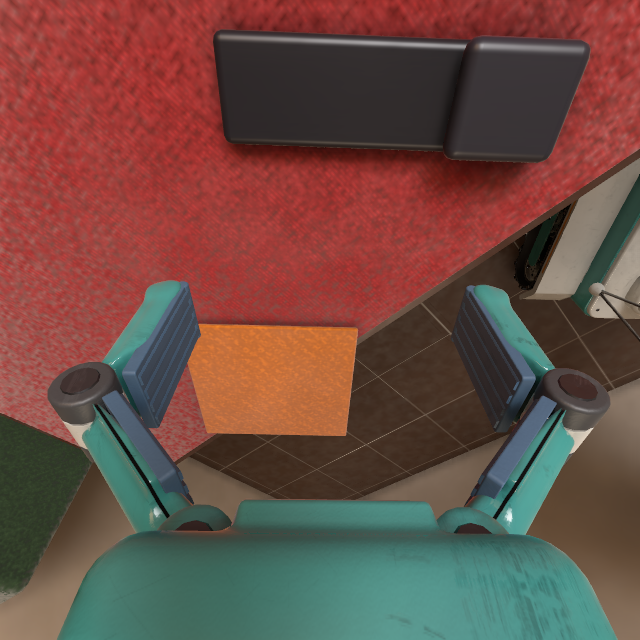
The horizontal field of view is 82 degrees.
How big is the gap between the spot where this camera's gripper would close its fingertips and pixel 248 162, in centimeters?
10.5

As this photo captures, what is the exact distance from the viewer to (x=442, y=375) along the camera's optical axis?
1.329 metres

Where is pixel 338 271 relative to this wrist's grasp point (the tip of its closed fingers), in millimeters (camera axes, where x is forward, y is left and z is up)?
(97, -9, 27)

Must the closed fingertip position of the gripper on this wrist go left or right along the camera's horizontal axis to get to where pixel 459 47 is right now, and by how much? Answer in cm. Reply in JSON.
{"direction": "right", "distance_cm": 5.7}

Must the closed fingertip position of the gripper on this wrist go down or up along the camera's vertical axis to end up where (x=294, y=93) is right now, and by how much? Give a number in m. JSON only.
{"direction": "up", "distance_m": 0.098}

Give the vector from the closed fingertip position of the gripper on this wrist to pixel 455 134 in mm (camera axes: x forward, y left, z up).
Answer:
(31, -59, 81)

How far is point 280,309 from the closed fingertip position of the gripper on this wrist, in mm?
120

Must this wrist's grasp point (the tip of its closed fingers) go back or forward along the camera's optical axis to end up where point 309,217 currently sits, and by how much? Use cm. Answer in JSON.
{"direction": "forward", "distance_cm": 7.5}

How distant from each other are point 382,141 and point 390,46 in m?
0.037

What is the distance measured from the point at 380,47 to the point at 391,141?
3.8 centimetres

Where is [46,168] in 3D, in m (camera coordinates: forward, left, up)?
(0.196, 0.146, 0.081)

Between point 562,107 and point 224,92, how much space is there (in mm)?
149

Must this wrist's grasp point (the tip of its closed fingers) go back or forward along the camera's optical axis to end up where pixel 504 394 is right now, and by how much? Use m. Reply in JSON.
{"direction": "back", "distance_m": 0.034}

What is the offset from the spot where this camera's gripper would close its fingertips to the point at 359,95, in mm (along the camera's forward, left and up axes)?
(30, -15, 98)

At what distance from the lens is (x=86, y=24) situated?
0.521 feet

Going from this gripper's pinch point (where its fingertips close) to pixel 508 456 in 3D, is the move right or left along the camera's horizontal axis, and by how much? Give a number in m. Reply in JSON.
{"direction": "right", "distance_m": 0.037}

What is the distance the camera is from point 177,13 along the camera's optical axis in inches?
6.15

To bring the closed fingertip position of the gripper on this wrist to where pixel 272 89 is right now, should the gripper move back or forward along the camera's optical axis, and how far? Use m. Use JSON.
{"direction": "forward", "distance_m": 0.029}

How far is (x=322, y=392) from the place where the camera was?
29.8cm

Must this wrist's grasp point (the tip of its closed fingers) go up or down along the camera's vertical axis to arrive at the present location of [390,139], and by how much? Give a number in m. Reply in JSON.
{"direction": "up", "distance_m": 0.083}
